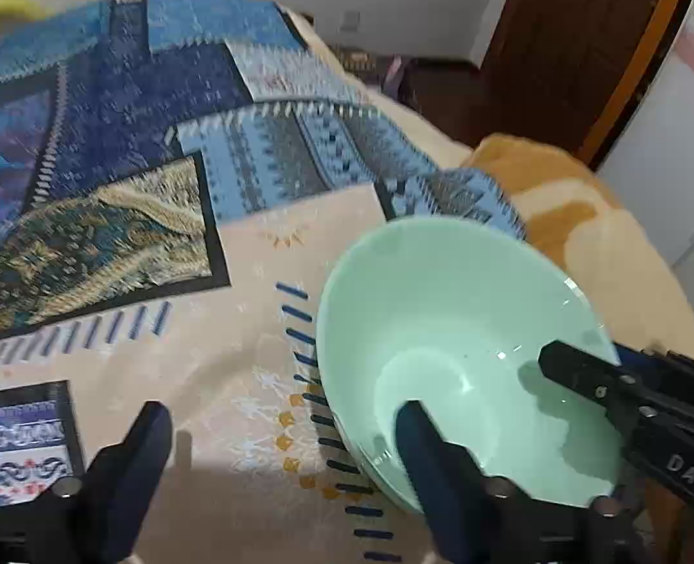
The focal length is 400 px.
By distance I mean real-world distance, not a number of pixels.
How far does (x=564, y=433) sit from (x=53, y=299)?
249 millimetres

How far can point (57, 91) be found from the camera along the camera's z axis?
1.093ft

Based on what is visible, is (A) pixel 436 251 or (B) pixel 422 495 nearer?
(B) pixel 422 495

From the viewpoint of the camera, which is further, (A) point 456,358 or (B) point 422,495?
(A) point 456,358

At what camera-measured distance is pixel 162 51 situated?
0.344 metres

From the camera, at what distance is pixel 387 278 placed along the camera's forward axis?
165 mm

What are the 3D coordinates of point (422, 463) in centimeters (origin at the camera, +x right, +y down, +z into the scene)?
(2.0, 4.5, 9.3)

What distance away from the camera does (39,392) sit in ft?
0.387

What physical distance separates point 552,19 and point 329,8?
3.398ft

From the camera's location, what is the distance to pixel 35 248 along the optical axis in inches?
7.76

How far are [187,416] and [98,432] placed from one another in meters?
0.036

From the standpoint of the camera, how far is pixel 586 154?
1005 mm

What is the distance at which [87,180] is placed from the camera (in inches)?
10.76

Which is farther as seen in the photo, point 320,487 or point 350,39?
point 350,39

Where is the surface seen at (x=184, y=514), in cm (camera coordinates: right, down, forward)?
(-5.6, 8.3, 11.6)

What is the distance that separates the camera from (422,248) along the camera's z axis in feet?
0.576

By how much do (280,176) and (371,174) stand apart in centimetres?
7.1
